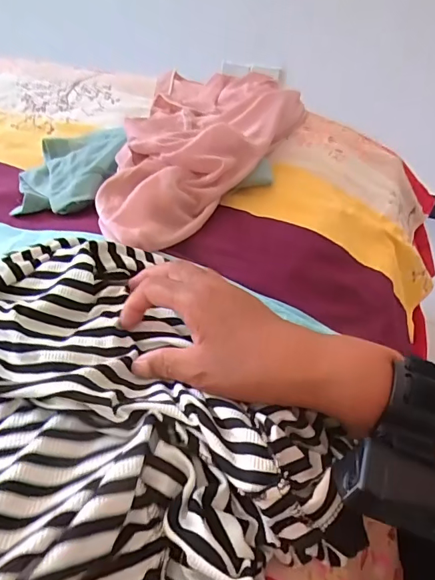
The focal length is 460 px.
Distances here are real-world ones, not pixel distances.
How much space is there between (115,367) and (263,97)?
1.314 ft

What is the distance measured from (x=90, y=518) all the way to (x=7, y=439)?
83 mm

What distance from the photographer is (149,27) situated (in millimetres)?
1001

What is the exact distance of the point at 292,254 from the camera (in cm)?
45.6

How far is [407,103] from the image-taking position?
0.99 m

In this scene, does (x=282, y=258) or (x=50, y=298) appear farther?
(x=282, y=258)

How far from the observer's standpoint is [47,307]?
33.8 cm

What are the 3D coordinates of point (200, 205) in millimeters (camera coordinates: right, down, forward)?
(-18, -88, 471)

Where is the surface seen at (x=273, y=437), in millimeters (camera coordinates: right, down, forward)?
(31, 83, 258)

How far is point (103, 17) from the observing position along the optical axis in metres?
1.06

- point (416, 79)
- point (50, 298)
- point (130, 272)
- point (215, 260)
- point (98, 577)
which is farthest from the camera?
point (416, 79)

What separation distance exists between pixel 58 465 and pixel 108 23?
1095 millimetres

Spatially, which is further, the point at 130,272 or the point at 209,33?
the point at 209,33

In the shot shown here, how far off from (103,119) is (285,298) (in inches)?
14.89

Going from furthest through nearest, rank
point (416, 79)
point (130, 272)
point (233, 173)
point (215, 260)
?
1. point (416, 79)
2. point (233, 173)
3. point (215, 260)
4. point (130, 272)

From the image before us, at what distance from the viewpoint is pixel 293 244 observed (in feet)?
1.53

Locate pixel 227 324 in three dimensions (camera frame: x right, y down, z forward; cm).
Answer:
(0.6, 2.1, 28.3)

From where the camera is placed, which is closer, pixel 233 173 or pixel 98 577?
pixel 98 577

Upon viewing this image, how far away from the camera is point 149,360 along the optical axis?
1.030 feet

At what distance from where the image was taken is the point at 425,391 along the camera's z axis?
0.26m

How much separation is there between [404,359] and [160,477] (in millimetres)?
158

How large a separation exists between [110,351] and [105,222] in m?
0.15

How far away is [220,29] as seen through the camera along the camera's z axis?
2.845 ft
